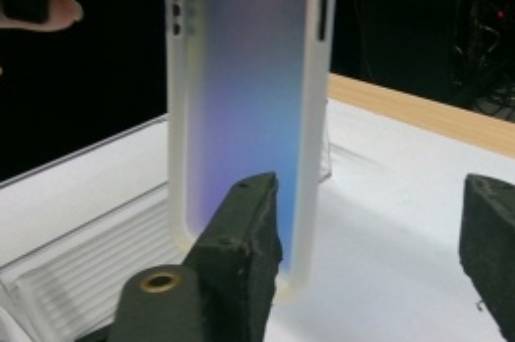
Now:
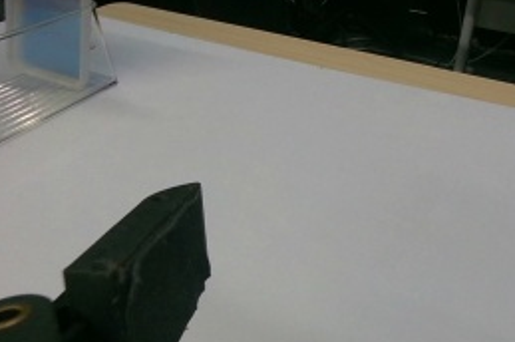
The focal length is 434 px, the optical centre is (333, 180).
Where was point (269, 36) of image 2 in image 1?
[477, 119]
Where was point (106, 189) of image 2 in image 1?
[338, 322]
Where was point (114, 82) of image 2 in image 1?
[329, 174]
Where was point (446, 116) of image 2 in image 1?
out of view
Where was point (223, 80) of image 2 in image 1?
[444, 182]
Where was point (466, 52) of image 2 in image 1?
out of view
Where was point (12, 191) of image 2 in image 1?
hidden
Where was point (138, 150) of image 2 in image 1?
[365, 270]
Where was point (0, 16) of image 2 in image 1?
hidden
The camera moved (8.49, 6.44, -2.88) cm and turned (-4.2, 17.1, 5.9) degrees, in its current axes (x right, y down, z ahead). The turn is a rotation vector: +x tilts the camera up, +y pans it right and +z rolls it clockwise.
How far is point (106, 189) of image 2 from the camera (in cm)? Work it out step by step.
Match in image 1: (338, 322)
Lens distortion: small
Corrected for the turn = (338, 322) rotated by (4.2, -17.1, -5.9) degrees = (220, 297)
Parallax in x = 220 − 106 = 114 px
Pixels from centre = 220 − 333 = -113 px
Depth = (focal length × move right − pixels from centre × move ahead) / parallax = (434 × 8.49 − (-113) × (-2.88)) / 114 = (3684.66 − 325.44) / 114 = 3359.22 / 114 = 29.5 cm
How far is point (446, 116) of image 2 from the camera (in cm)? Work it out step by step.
Match in image 1: out of view, so can't triangulate
Depth ≈ 36.2 cm
